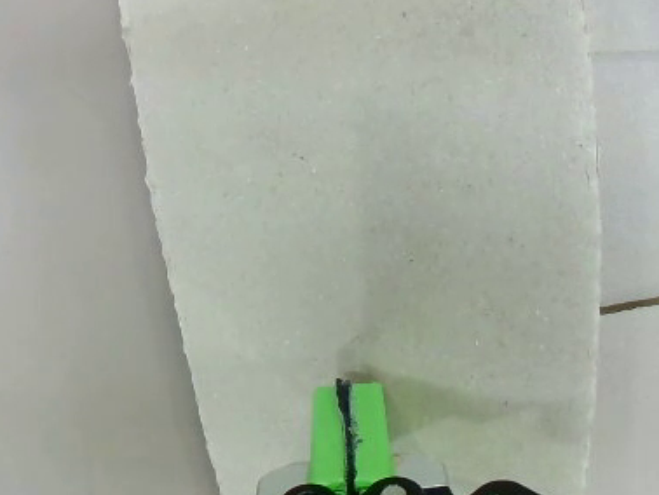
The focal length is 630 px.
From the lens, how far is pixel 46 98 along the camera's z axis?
22.3cm

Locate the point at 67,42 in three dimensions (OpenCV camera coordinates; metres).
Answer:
(-0.099, -0.078, 0.217)

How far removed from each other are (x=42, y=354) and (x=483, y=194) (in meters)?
0.207

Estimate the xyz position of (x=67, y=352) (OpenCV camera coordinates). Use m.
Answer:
(-0.112, 0.046, 0.253)

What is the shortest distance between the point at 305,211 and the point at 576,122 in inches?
2.51

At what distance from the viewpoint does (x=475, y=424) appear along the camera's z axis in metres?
0.152

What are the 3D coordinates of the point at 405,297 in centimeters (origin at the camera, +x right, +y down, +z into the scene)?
(1.8, 1.1, 14.5)

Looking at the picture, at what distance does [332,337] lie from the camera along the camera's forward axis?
15.0cm

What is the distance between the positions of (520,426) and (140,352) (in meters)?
0.161

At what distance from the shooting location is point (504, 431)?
5.99 inches

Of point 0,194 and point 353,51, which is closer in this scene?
point 353,51

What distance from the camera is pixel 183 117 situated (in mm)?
139

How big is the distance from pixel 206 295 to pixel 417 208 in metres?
0.055

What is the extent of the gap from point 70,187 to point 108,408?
9.9cm

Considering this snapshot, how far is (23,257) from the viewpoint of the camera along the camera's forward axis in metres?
0.242

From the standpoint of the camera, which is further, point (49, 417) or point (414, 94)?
point (49, 417)

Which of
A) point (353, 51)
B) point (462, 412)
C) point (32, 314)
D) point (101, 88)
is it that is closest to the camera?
point (353, 51)

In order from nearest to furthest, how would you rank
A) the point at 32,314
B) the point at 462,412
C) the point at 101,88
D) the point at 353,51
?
the point at 353,51 → the point at 462,412 → the point at 101,88 → the point at 32,314

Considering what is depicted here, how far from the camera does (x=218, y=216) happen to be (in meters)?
0.145

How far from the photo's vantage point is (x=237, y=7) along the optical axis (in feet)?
0.425

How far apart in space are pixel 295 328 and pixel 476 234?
4.8cm

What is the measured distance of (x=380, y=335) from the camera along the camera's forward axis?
14.8cm

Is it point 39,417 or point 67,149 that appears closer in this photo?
point 67,149
